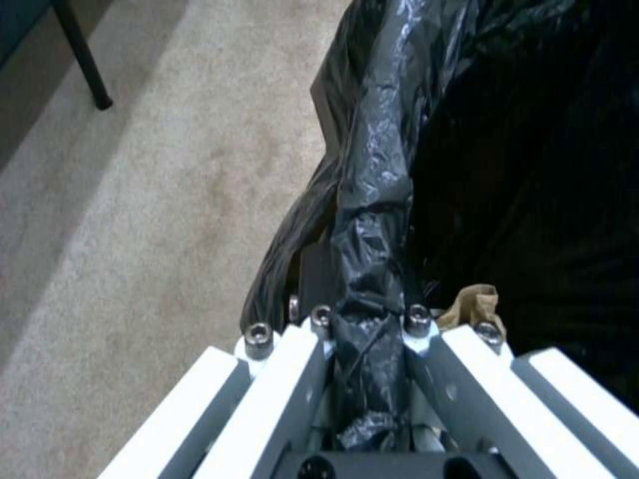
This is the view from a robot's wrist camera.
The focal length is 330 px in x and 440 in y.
Q1. Estimate how far from the lens pixel (x=177, y=245) is.
A1. The depth of pixel (x=177, y=245) is 53.7 centimeters.

Q2. If I'm looking through this camera, how far away is pixel (x=369, y=336)?
A2. As far as I can tell, pixel (x=369, y=336) is 8.8 centimeters from the camera.

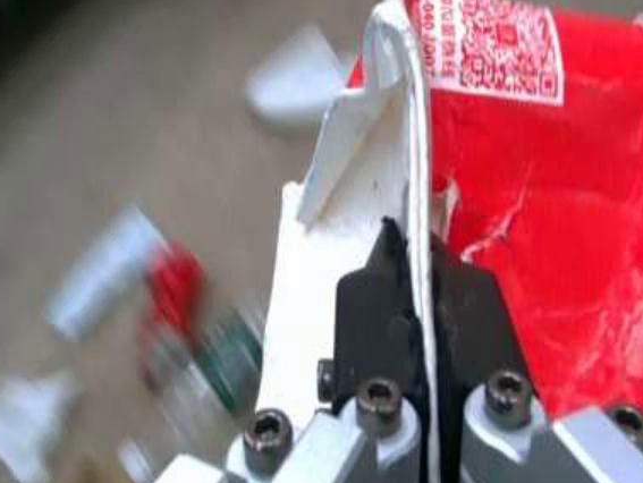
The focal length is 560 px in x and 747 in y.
Q3. Estimate how far from the lens pixel (x=209, y=445) is.
A3. The depth of pixel (x=209, y=445) is 54.5 centimeters.

Q4. If I'm looking through this camera, how far away is pixel (x=251, y=104)?
A4. As far as I can tell, pixel (x=251, y=104) is 91.8 centimeters from the camera.

